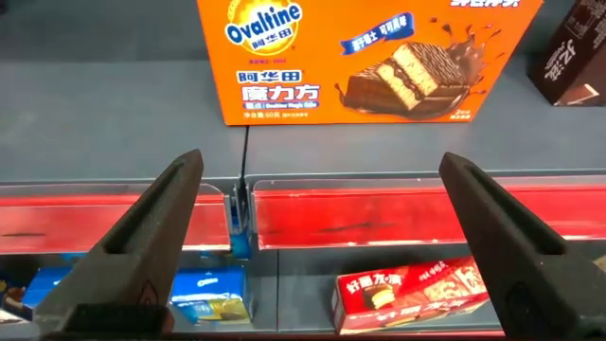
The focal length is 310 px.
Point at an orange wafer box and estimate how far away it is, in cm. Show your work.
Position in the image: (365, 57)
Endpoints: (210, 62), (506, 62)
Apparent size = 506 - 210 = 296 px
Real size: about 17.5 cm
Distance = focal length * real size / apparent size = 310 * 17.5 / 296 = 18.3 cm
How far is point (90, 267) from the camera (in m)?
0.070
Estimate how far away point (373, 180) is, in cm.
18.7
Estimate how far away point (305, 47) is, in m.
0.173
